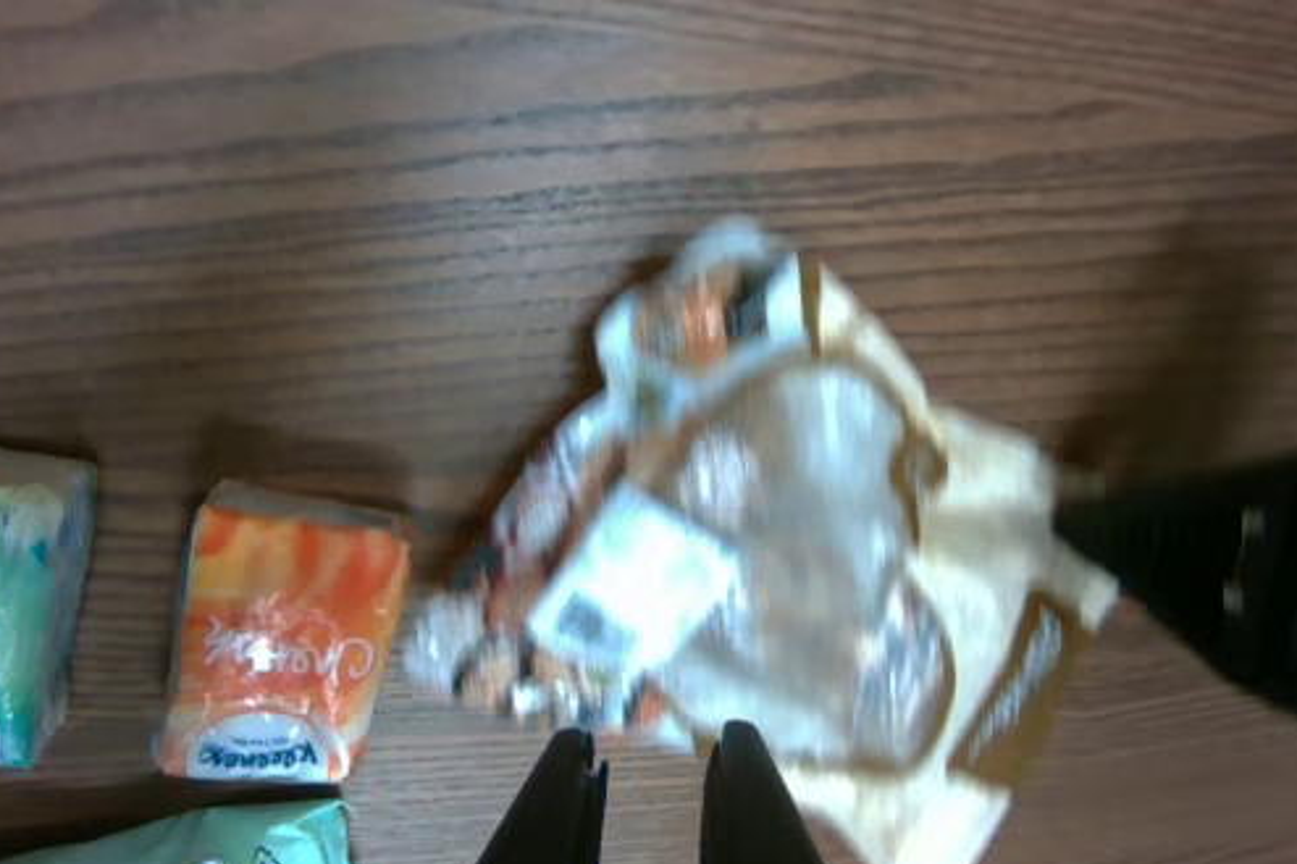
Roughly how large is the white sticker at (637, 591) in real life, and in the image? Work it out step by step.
Real span ≈ 5.0 cm
Edge pixels: (589, 664), (685, 520)
Apparent span = sqrt((685 - 589)^2 + (664 - 520)^2) = 173 px
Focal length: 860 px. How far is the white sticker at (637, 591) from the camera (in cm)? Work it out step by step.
Distance = focal length * real span / apparent span = 860 * 5.0 / 173 = 24.9 cm
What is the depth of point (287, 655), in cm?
21.4
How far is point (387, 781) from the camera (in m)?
0.261
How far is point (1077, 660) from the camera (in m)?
0.308
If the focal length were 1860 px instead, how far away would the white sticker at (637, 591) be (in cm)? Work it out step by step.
Distance = focal length * real span / apparent span = 1860 * 5.0 / 173 = 53.8 cm
